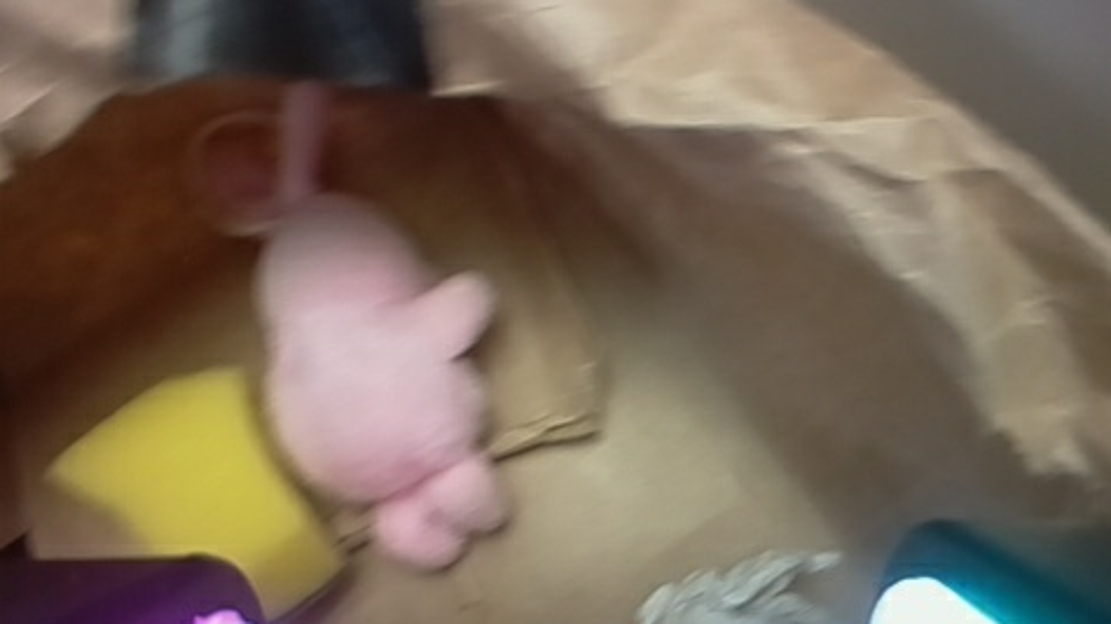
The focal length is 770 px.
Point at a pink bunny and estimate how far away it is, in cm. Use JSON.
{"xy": [373, 389], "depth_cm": 14.5}
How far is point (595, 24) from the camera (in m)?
0.086
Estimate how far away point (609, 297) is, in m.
0.178
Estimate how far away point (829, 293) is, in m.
0.144
